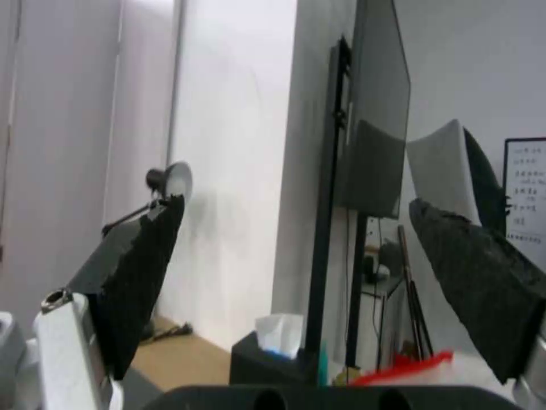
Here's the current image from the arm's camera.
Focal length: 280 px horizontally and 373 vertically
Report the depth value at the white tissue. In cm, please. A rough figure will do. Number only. 72
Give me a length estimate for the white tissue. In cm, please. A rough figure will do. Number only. 12
